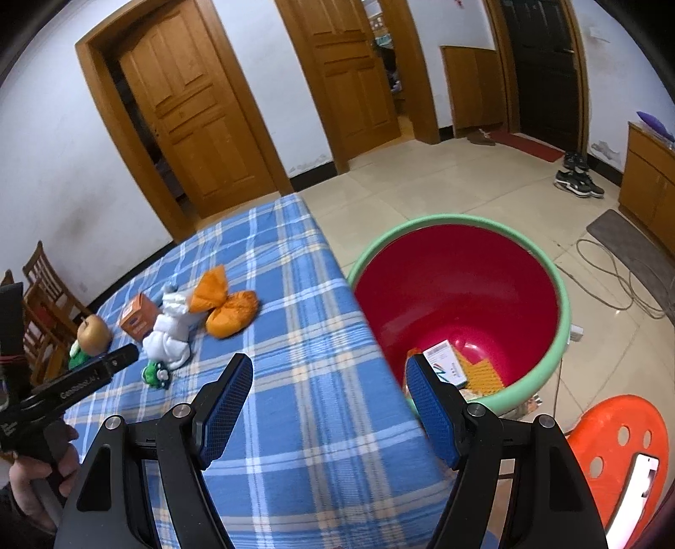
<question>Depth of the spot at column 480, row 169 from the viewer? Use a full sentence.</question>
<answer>Seen from the camera, the spot at column 480, row 169 lies at a depth of 1385mm.</answer>
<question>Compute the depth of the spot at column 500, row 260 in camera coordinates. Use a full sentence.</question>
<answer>The spot at column 500, row 260 appears at a camera distance of 276mm.</answer>
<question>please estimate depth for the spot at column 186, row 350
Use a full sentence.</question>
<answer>The camera sees the spot at column 186, row 350 at a depth of 233mm.</answer>
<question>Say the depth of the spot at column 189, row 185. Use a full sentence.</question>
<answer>As far as I can tell, the spot at column 189, row 185 is 1847mm from the camera.</answer>
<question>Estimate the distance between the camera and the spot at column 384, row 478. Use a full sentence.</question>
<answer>The spot at column 384, row 478 is at a depth of 127mm.</answer>
